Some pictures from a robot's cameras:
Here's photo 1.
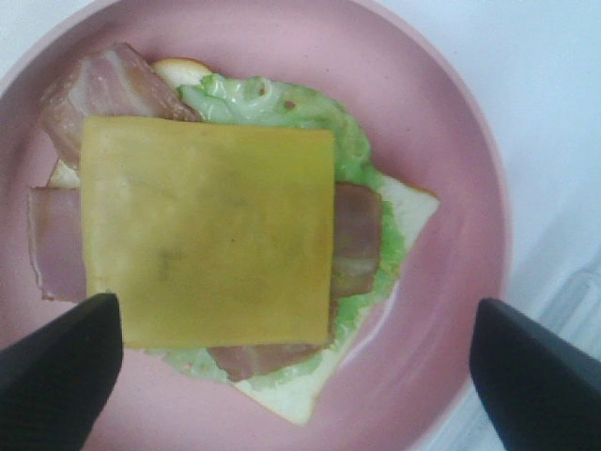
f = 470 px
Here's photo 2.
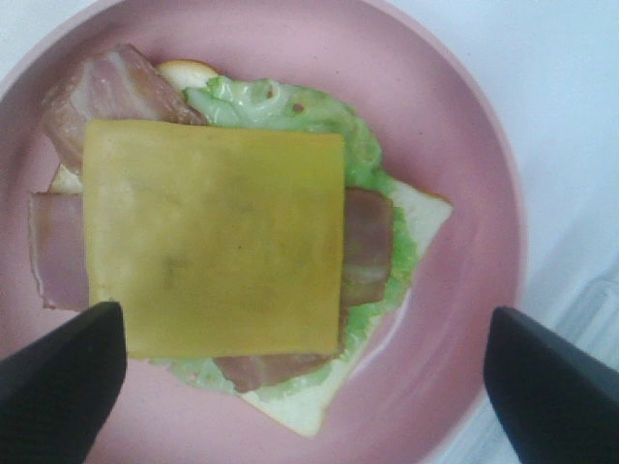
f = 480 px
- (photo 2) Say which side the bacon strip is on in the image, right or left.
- left
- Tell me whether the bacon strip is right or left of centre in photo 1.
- left
